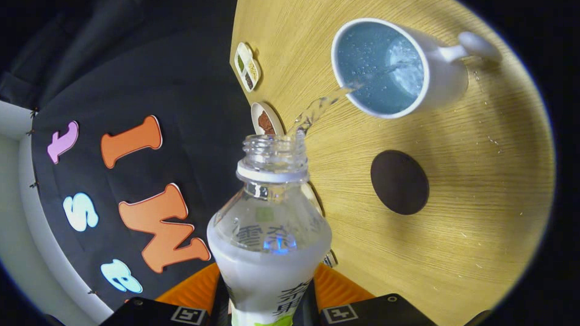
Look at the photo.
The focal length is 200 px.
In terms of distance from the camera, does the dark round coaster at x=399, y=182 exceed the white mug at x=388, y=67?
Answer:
Yes.
